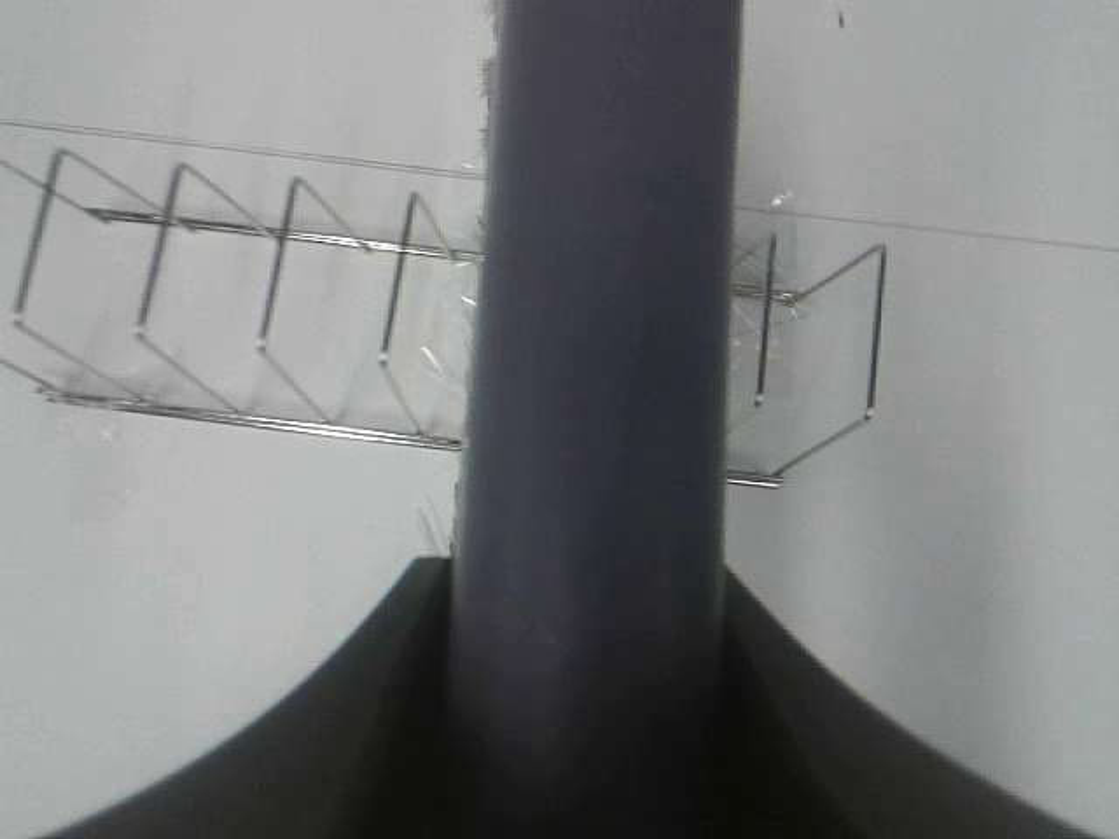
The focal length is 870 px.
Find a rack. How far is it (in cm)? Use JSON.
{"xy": [172, 226], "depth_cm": 37.0}
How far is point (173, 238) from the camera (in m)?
0.369
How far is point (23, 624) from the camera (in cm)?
34.1
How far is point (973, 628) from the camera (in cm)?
35.3
